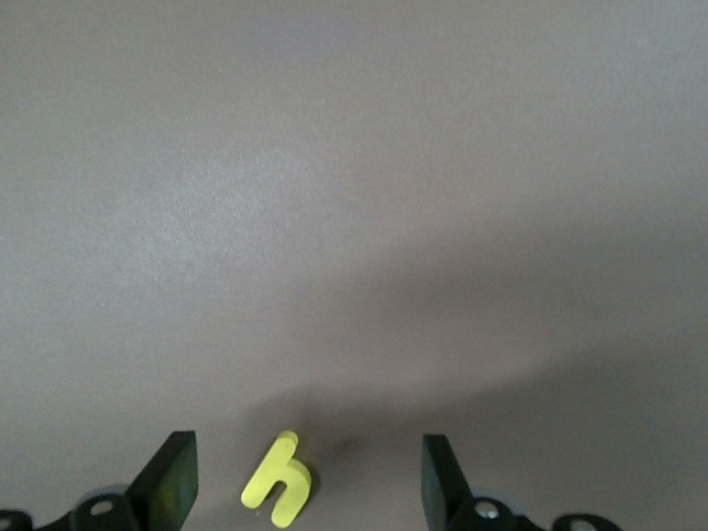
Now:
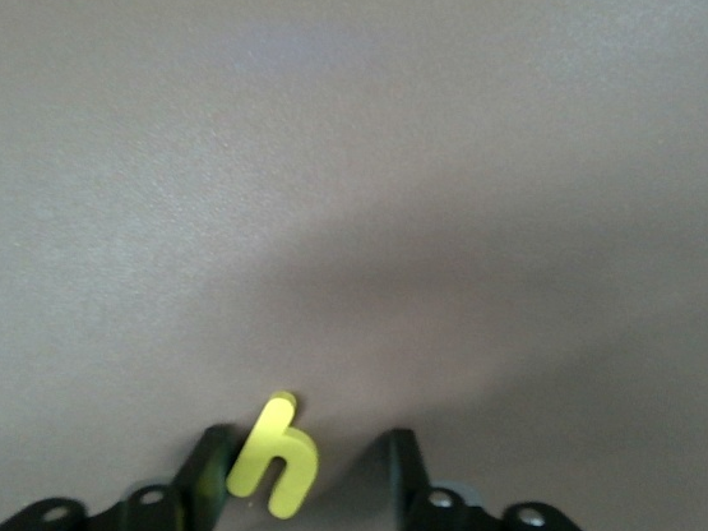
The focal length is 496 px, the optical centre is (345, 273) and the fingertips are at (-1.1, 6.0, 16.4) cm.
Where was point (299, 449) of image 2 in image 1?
[297, 475]
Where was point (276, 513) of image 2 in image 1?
[277, 524]
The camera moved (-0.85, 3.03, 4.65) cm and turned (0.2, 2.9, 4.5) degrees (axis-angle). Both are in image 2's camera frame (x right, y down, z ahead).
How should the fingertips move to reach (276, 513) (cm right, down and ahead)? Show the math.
In image 1: (277, 524)
Lens distortion: small
Corrected for the turn = (277, 524) rotated by (-0.2, -2.9, -4.5) degrees = (271, 534)
Parallax in y = 534 - 513 = 21 px
Pixels from centre = 534 - 273 = 261 px
Depth = (focal length * move down - pixels from centre * move ahead) / parallax = (496 * 3.03 - 261 * 4.65) / 21 = (1502.88 - 1213.65) / 21 = 289.23 / 21 = 13.8 cm
Right of the camera = (x - centre x) * depth / focal length = (276 - 345) * 13.8 / 496 = -1.9 cm
Down from the camera = (y - centre y) * depth / focal length = (513 - 273) * 13.8 / 496 = 6.7 cm
From the fingertips = (right, down, depth) - fingertips = (-1.9, 6.7, 13.8) - (-1.1, 6.0, 16.4) = (-0.8, 0.7, -2.6) cm
Is that point where the fingertips would close? maybe
